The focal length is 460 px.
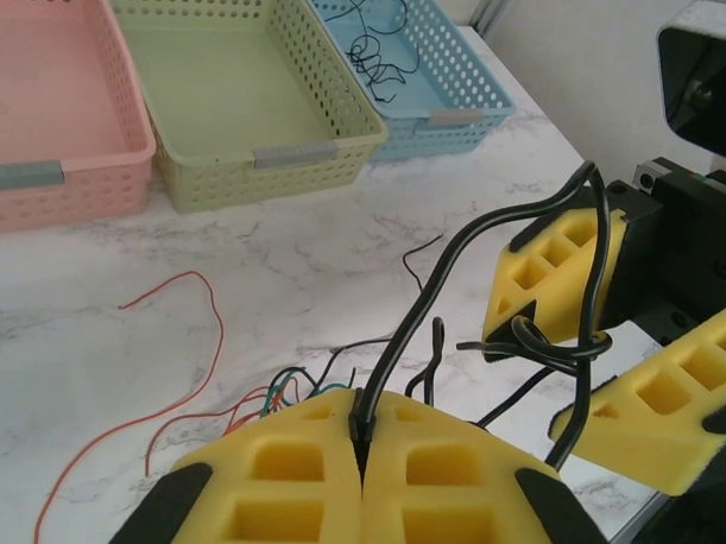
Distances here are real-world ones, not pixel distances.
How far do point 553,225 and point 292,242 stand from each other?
313 mm

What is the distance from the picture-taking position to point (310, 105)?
1.804 feet

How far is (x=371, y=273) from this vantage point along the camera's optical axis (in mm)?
462

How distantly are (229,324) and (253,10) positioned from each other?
0.41 meters

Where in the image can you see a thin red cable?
(221, 336)

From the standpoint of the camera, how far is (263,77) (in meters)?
0.55

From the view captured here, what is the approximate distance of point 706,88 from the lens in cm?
13.7

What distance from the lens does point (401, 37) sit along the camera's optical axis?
2.281 feet

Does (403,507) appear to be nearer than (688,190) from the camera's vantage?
Yes

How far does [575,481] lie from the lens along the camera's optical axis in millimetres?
421

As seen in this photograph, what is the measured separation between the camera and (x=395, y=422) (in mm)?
77

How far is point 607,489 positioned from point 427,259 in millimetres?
278

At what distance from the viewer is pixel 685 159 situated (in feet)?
2.18

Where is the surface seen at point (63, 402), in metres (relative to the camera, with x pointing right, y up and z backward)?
(-0.207, -0.090, -0.315)

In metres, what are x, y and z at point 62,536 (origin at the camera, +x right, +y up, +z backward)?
(-0.184, -0.162, -0.279)

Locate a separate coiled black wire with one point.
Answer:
(376, 45)

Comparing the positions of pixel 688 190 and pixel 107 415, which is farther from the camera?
pixel 107 415

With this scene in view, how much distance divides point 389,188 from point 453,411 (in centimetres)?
25.7

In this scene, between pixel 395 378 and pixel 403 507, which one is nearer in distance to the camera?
pixel 403 507
